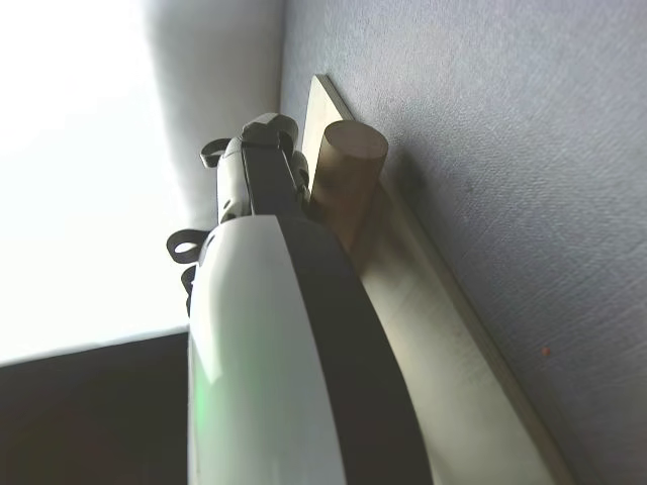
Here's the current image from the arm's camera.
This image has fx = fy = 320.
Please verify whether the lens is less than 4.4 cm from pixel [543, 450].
nope

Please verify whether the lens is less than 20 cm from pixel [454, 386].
yep

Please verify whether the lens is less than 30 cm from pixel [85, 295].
nope

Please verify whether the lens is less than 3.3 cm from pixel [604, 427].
nope

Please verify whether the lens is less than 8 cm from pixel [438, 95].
nope

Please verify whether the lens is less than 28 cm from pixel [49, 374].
nope

